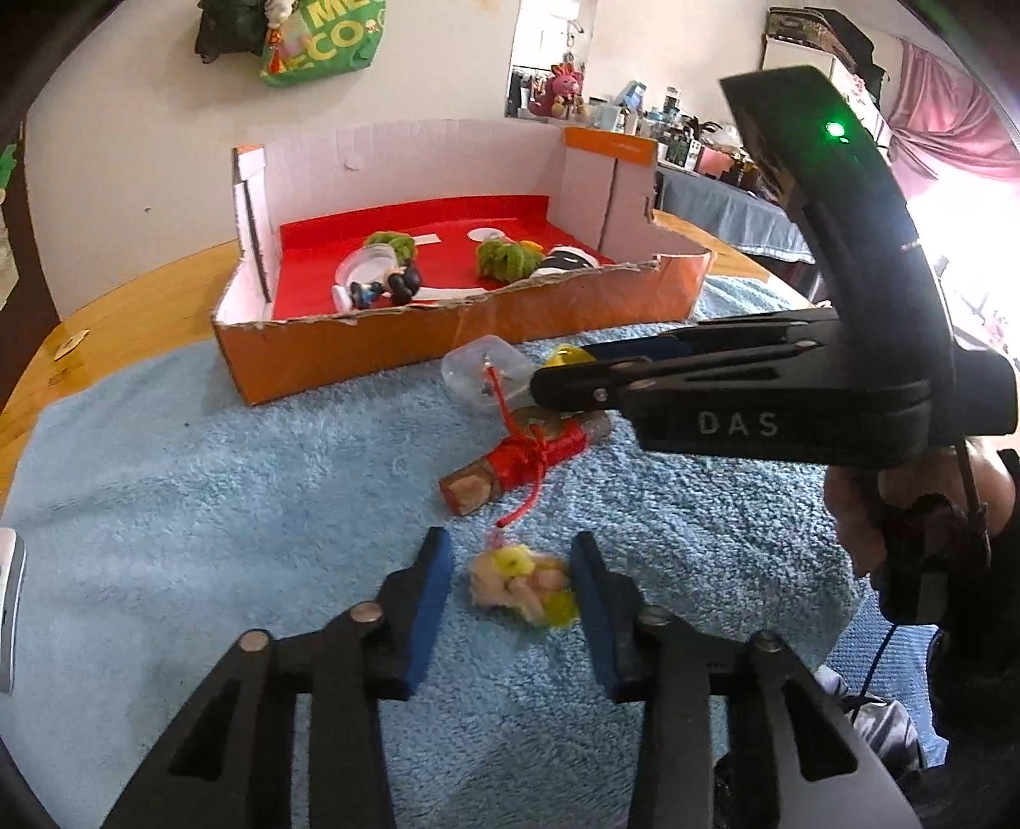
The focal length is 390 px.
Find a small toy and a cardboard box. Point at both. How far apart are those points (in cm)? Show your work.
Small toy: at (522, 579), depth ≈ 10.6 cm
Cardboard box: at (597, 180), depth ≈ 28.2 cm
Gap across the image ≈ 27.9 cm
Depth gap = 28.2 - 10.6 = 17.6 cm
Distance = sqrt(gap across the image^2 + depth gap^2) = sqrt(27.9^2 + 17.6^2) = 33.0 cm
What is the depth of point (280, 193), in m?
0.231
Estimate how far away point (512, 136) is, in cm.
27.9
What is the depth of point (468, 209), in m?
0.319
